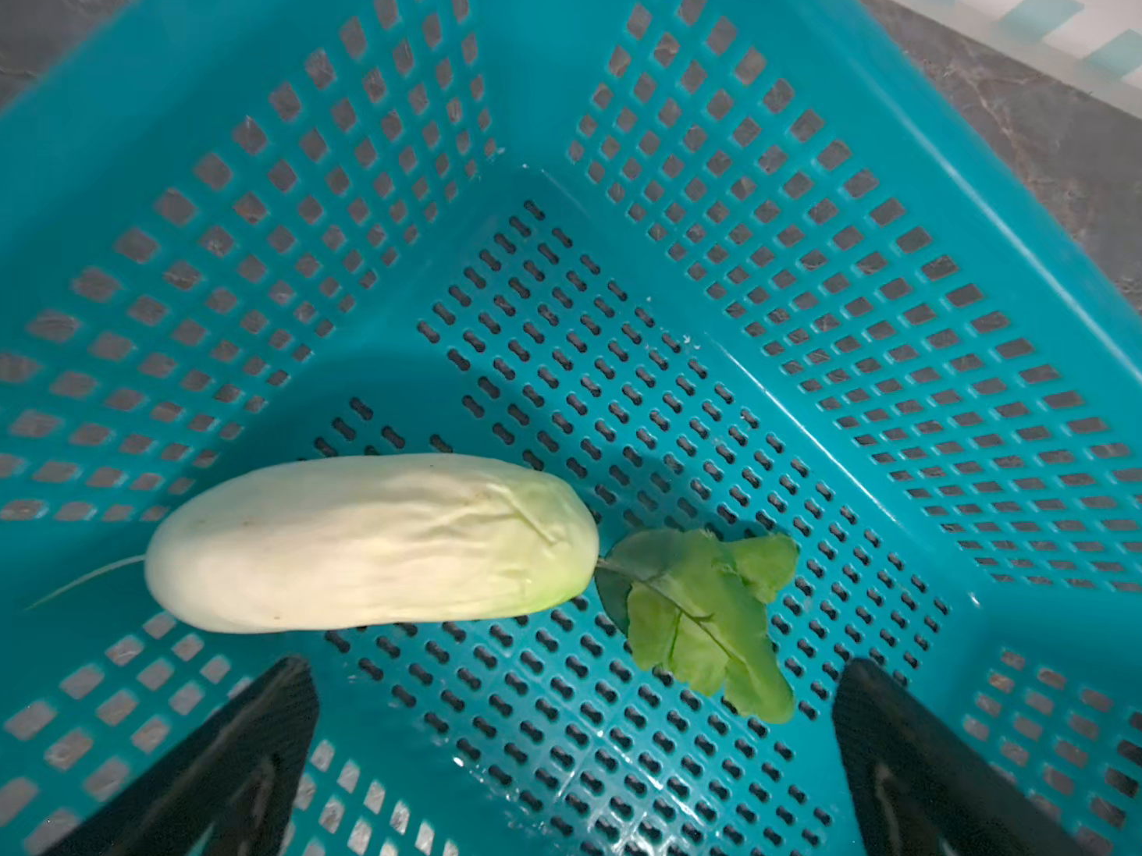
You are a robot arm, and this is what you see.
Question: what length is the long white vegetable at [329, 543]
[A] 126 millimeters
[B] 277 millimeters
[C] 609 millimeters
[D] 57 millimeters
Answer: A

Question: Which is closer to where the photo was taken from, the teal basket at [574, 208] or the long white vegetable at [329, 543]?
[A] the teal basket
[B] the long white vegetable
Answer: B

Question: Measure the straight-line distance from the long white vegetable at [329, 543] to the teal basket at [574, 208].
[A] 100 millimeters
[B] 148 millimeters
Answer: B

